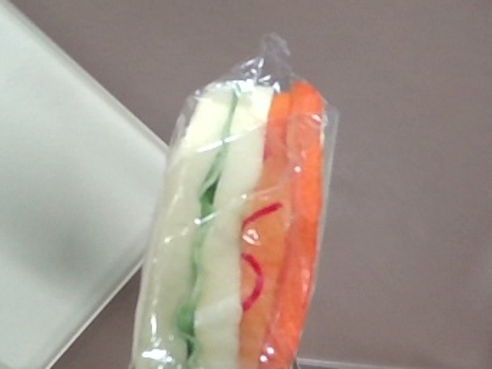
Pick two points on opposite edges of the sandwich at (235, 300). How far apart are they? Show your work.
True span ≈ 3.9 cm
Opposite edges: (142, 281), (306, 316)
Span in pixels = √((306 - 142)² + (316 - 281)²) = 168 px
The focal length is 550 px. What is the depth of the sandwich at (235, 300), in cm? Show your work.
Depth = focal length · true span / span in pixels = 550 · 3.9 / 168 = 12.8 cm
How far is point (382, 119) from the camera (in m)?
0.526
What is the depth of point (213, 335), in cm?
12.4
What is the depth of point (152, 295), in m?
0.128
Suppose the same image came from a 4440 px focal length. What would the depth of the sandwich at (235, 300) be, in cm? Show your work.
Depth = focal length · true span / span in pixels = 4440 · 3.9 / 168 = 103.1 cm
